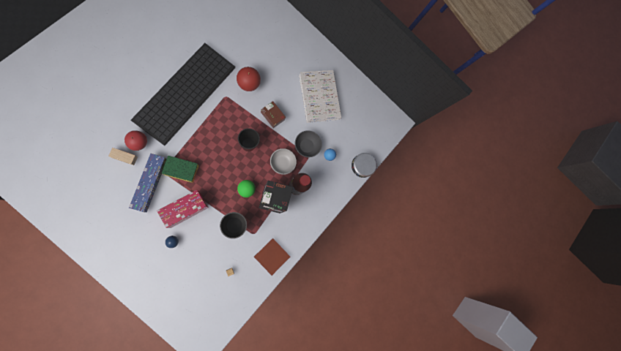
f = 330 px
Of the bottle at column 300, row 183 and the can at column 364, row 165, which has the smaller depth?
Answer: the bottle
How far apart are the bottle at column 300, row 183 and the surface at column 174, row 126 in real space, point to point (m)?
Answer: 0.451 metres
Which sits in front relative to the camera, the box at column 275, row 197 or the surface at column 174, row 126?
Answer: the box at column 275, row 197
depth of the surface at column 173, row 266
Give it in m.
Answer: 1.009 metres
How far does the ball at column 246, row 188 lie from the point of view of this shot (m)?
Answer: 1.030 metres
Tell me which of the surface at column 603, row 306 and the surface at column 209, row 50 is more distant from the lens.
Answer: the surface at column 603, row 306
